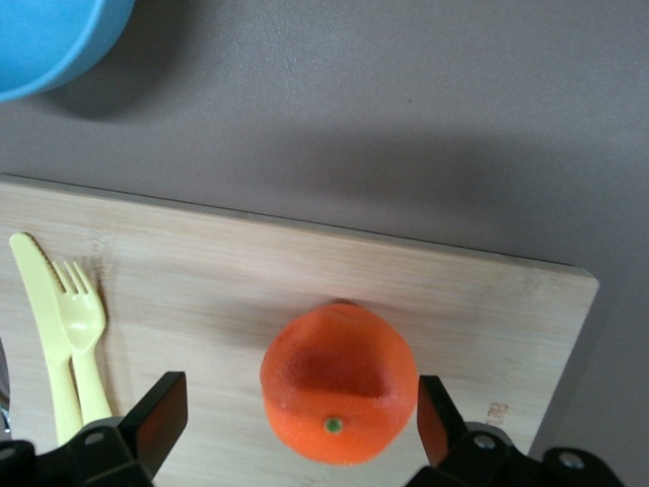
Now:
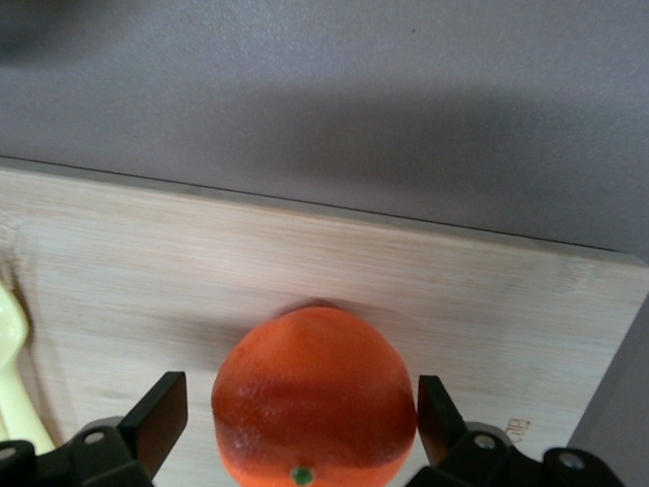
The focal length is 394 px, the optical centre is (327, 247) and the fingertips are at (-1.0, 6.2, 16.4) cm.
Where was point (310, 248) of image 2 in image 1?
[332, 260]
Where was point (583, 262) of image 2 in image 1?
[542, 273]
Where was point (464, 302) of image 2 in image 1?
[451, 304]
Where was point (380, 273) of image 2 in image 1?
[386, 280]
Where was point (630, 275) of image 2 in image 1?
[579, 283]
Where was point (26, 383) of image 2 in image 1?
[99, 368]
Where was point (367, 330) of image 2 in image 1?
[376, 322]
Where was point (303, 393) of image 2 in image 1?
[331, 367]
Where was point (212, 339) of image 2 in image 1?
[251, 333]
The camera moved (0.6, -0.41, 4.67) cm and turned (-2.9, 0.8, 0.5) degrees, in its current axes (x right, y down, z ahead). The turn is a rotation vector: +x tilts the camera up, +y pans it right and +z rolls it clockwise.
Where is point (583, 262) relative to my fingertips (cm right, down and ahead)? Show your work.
In image 1: (542, 273)
Lens distortion: small
Corrected for the turn = (542, 273) rotated by (2.9, -0.8, -0.5) degrees = (535, 251)
Shift in x = 535 − 583 = -48 px
Pixels from centre = 535 − 327 = 208 px
Depth = (focal length × move right − pixels from centre × move ahead) / shift = (394 × 0.6 − 208 × 4.67) / (-48) = (236.4 − 971.36) / (-48) = -734.96 / (-48) = 15.3 cm
Right of the camera = (x − centre x) × depth / focal length = (583 − 327) × 15.3 / 394 = 9.9 cm
Down from the camera = (y − centre y) × depth / focal length = (262 − 247) × 15.3 / 394 = 0.6 cm
From the fingertips = (right, down, depth) − fingertips = (9.9, 0.6, 15.3) − (-1.0, 6.2, 16.4) = (10.9, -5.6, -1.1) cm
Between the fingers? no
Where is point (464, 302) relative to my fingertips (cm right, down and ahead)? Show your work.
In image 1: (451, 304)
Lens distortion: small
Corrected for the turn = (451, 304) rotated by (2.9, -0.8, -0.5) degrees = (445, 283)
Shift in x = 445 − 464 = -19 px
Pixels from centre = 445 − 327 = 118 px
Depth = (focal length × move right − pixels from centre × move ahead) / shift = (394 × 0.6 − 118 × 4.67) / (-19) = (236.4 − 551.06) / (-19) = -314.66 / (-19) = 16.6 cm
Right of the camera = (x − centre x) × depth / focal length = (464 − 327) × 16.6 / 394 = 5.8 cm
Down from the camera = (y − centre y) × depth / focal length = (302 − 247) × 16.6 / 394 = 2.3 cm
From the fingertips = (right, down, depth) − fingertips = (5.8, 2.3, 16.6) − (-1.0, 6.2, 16.4) = (6.8, -3.9, 0.2) cm
Between the fingers? no
